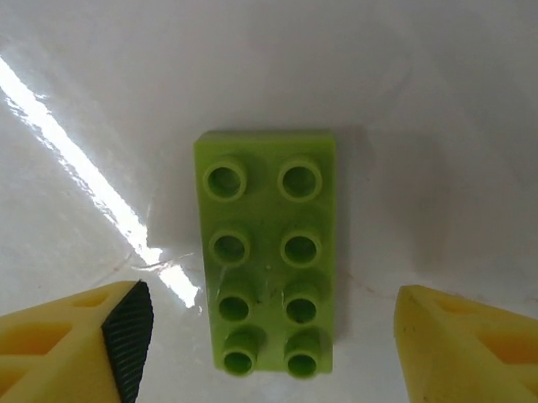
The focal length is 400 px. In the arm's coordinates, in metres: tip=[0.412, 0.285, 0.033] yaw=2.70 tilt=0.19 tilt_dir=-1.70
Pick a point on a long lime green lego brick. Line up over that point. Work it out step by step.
Long lime green lego brick: at (266, 265)
Where the gripper would land: (273, 291)
Offset right in the picture ≈ -0.001 m
Offset up in the picture ≈ 0.007 m
Picture right, in the arm's axes = (cos(yaw), sin(yaw)) = (cos(2.70), sin(2.70)) = (-0.904, 0.427)
Picture up, in the arm's axes = (-sin(yaw), cos(yaw)) = (-0.427, -0.904)
Move = offset right · picture right + offset up · picture up = -0.001 · (-0.904, 0.427) + 0.007 · (-0.427, -0.904) = (-0.002, -0.007) m
Target = tip + move = (0.412, 0.285) + (-0.002, -0.007) = (0.410, 0.278) m
Distance to move = √((-0.002)² + (-0.007)²) = 0.007 m
Already lined up (within 0.02 m)? 0.007 < 0.02, so yes
